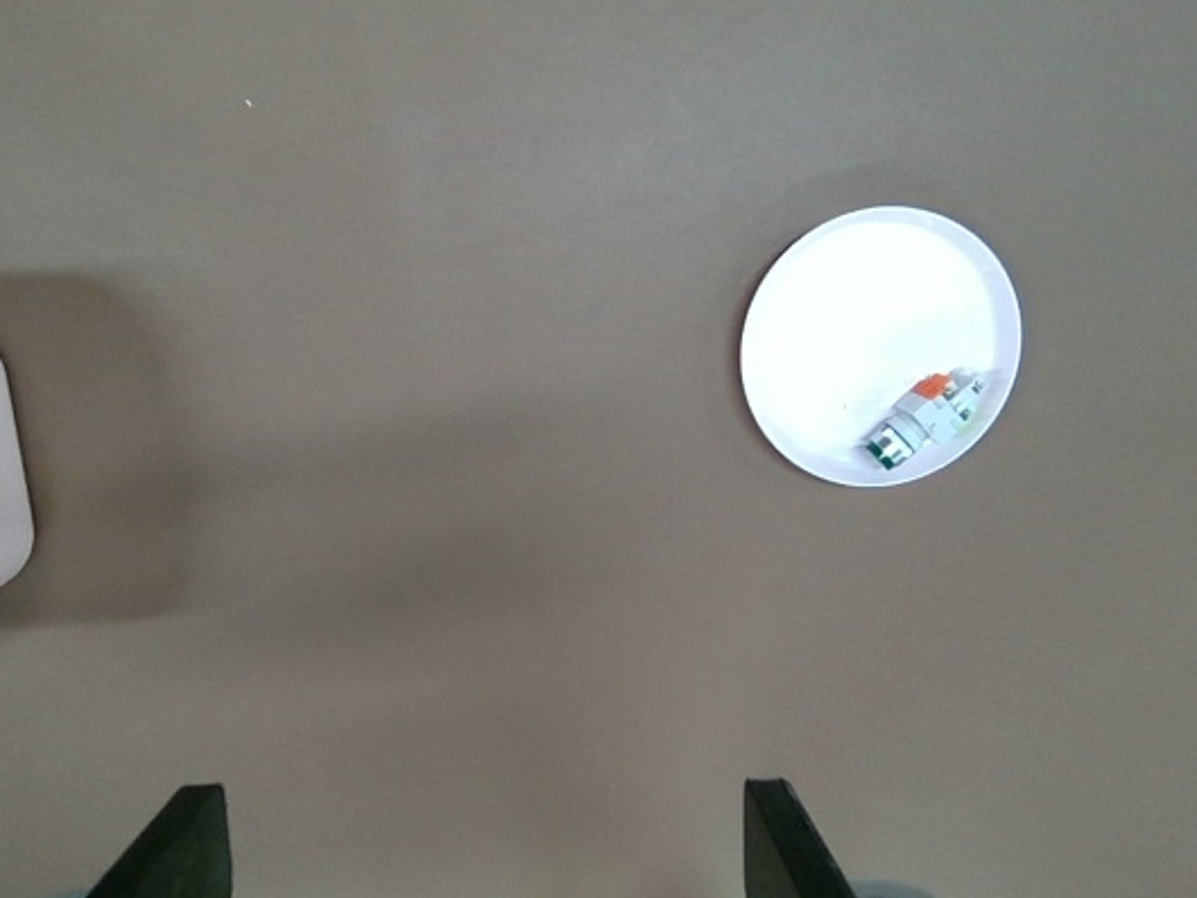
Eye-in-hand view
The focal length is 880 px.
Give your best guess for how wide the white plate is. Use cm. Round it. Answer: 18 centimetres
